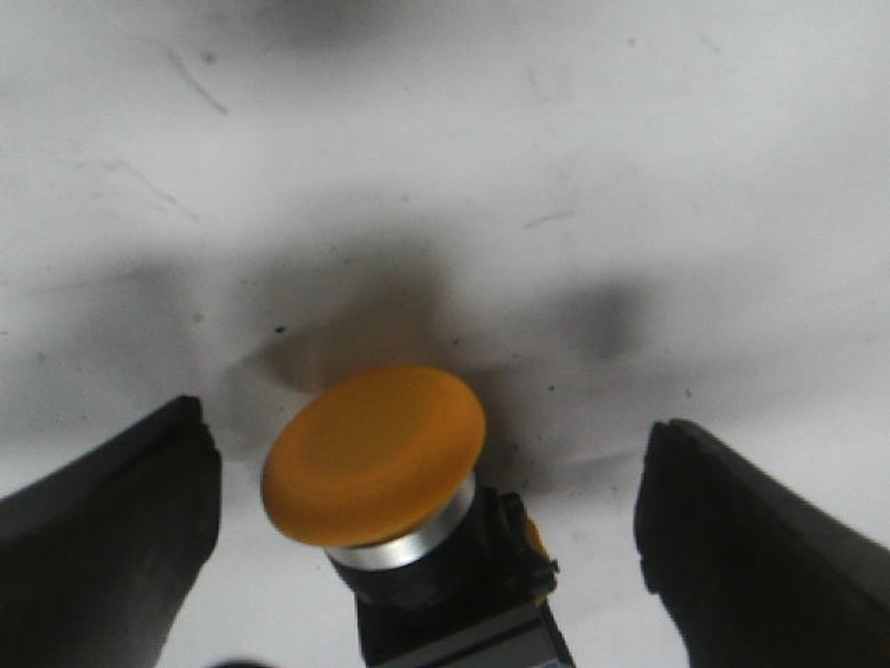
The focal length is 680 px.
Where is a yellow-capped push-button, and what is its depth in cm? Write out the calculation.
Position in the image: (378, 452)
Endpoints: (274, 524), (472, 392)
Apparent span = √((472 − 274)² + (524 − 392)²) = 238 px
True span ≈ 3.8 cm
Depth = focal length × true span / apparent span = 680 × 3.8 / 238 = 10.9 cm
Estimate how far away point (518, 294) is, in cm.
13.0
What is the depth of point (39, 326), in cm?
11.7
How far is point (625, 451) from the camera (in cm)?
14.7
